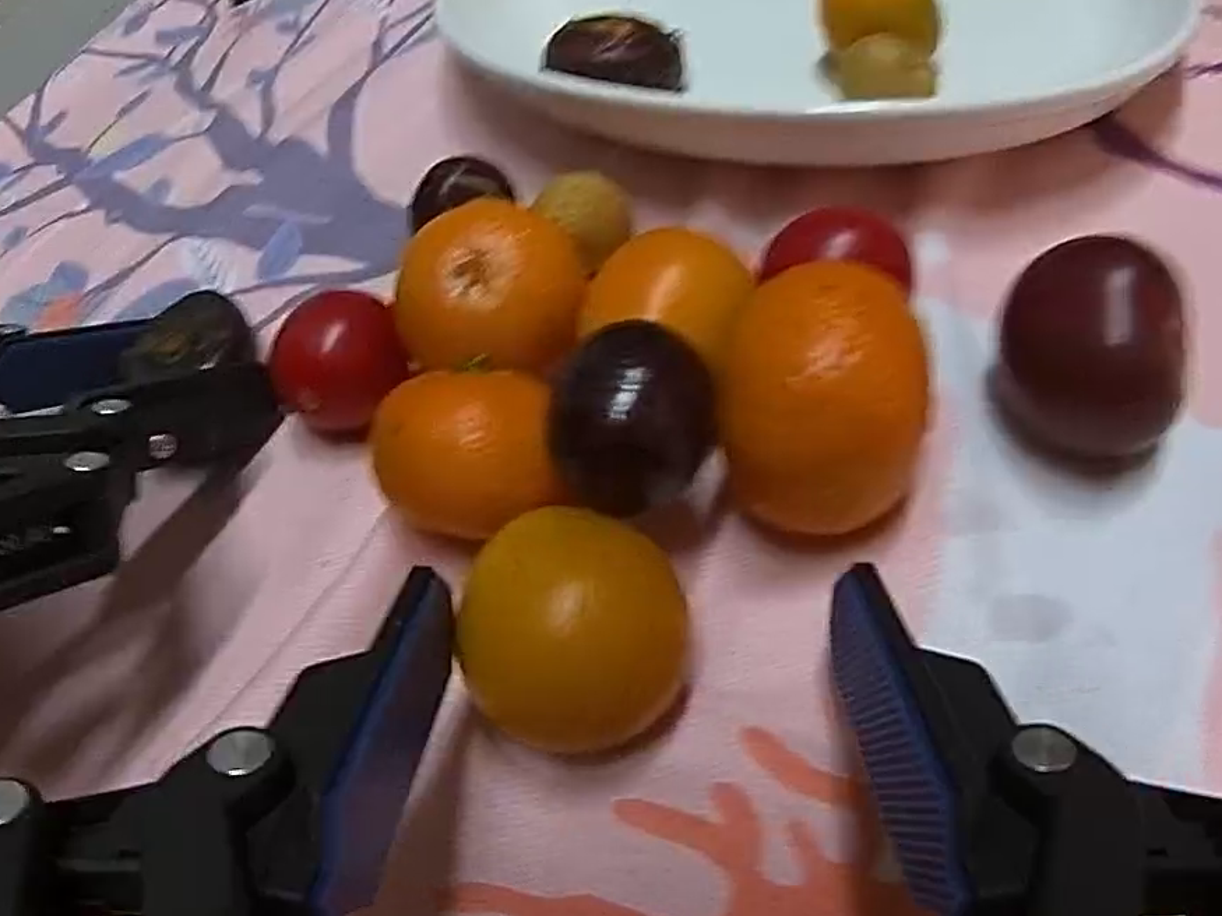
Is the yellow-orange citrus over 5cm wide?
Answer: No.
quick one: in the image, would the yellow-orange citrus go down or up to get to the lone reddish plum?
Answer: Up.
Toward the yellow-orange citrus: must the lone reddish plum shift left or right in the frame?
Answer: Left.
